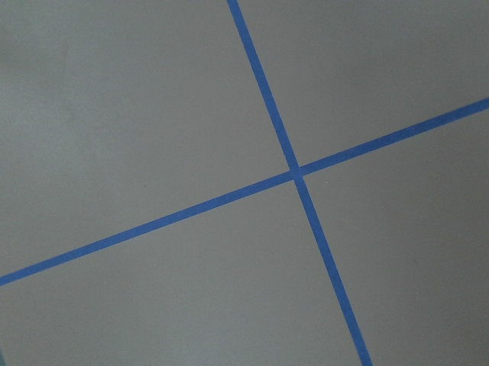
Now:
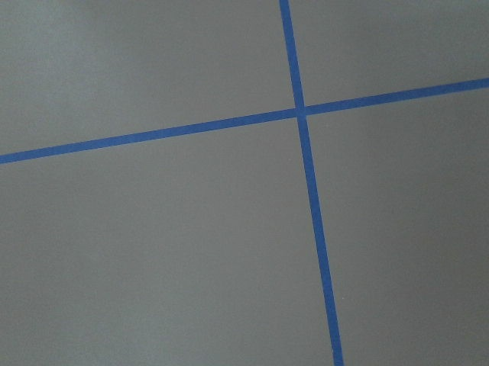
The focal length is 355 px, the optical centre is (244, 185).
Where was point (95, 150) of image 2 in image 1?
[102, 250]
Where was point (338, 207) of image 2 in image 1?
[355, 265]
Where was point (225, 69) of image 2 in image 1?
[211, 145]
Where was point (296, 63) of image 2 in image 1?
[281, 124]
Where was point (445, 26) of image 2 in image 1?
[431, 51]
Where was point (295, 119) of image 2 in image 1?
[292, 181]
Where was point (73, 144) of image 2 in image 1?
[80, 248]
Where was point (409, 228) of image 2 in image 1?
[435, 273]
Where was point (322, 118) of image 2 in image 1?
[319, 175]
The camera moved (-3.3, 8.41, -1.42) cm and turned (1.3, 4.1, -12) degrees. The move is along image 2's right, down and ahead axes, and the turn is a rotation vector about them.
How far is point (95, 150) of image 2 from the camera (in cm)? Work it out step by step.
Match in image 1: (102, 250)
Lens distortion: small
Corrected for the turn = (102, 250) rotated by (-1.3, -4.1, 12) degrees = (59, 226)
Parallax in y = 226 - 150 = 76 px
Pixels from centre = 226 - 185 = 41 px
Depth = (focal length × move down - pixels from centre × move ahead) / parallax = (355 × 8.41 - 41 × (-1.42)) / 76 = (2985.55 - (-58.22)) / 76 = 3043.77 / 76 = 40.0 cm
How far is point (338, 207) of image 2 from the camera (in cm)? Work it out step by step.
Match in image 1: (355, 265)
Lens distortion: small
Corrected for the turn = (355, 265) rotated by (-1.3, -4.1, 12) degrees = (309, 290)
Parallax in y = 290 - 207 = 83 px
Pixels from centre = 290 - 185 = 105 px
Depth = (focal length × move down - pixels from centre × move ahead) / parallax = (355 × 8.41 - 105 × (-1.42)) / 83 = (2985.55 - (-149.1)) / 83 = 3134.65 / 83 = 37.8 cm
